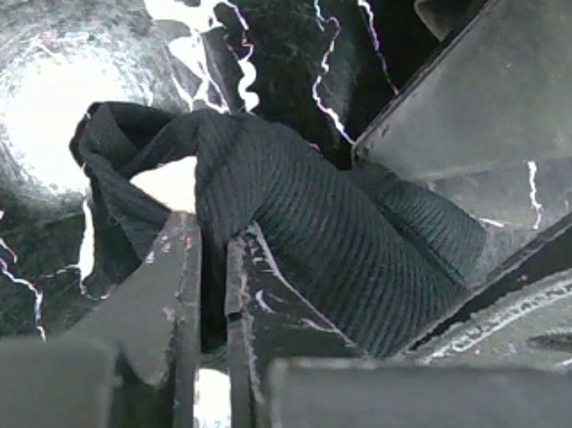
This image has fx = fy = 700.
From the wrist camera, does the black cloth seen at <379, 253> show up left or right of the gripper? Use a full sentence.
Compared with the jaws, the black cloth seen at <379, 253> is off to the right.

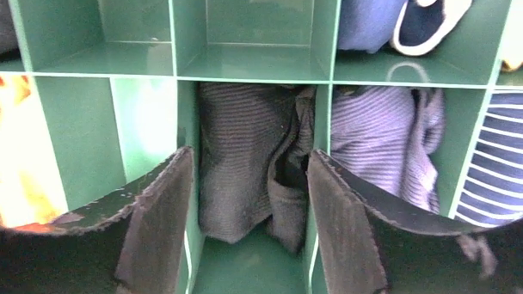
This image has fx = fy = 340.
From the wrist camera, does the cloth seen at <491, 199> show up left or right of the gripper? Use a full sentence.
Compared with the jaws, the cloth seen at <491, 199> is off to the right.

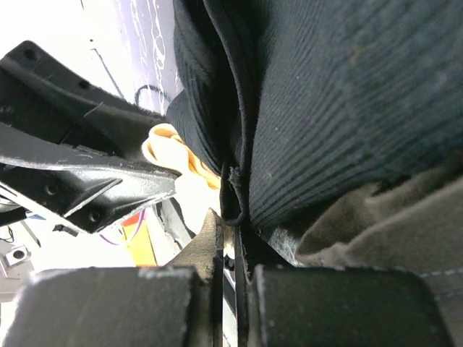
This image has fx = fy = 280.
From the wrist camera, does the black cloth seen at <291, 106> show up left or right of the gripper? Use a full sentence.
Compared with the jaws, the black cloth seen at <291, 106> is off to the right.

